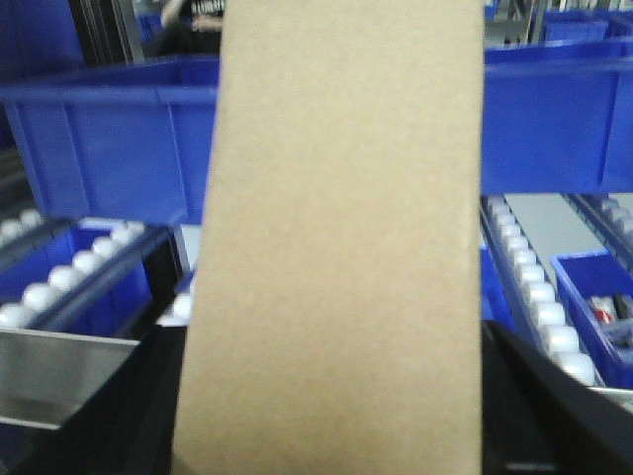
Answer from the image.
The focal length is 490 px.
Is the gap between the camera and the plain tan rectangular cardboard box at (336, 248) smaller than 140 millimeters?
yes
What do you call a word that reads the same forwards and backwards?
A palindrome
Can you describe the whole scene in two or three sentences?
A tall, plain tan object fills the middle of the view, with dark gripper parts on either side near the bottom. Behind it is a rack with rows of white rollers and several blue bins. A metal rail runs across the lower part of the rack.
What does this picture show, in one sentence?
A plain tan box-like object is held up close to the camera, with blue bins and rows of white rollers behind it.
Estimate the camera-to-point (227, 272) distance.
roughly 81 millimeters
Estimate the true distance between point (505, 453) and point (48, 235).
roughly 699 millimeters
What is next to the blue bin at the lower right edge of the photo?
A row of white rollers is next to it.
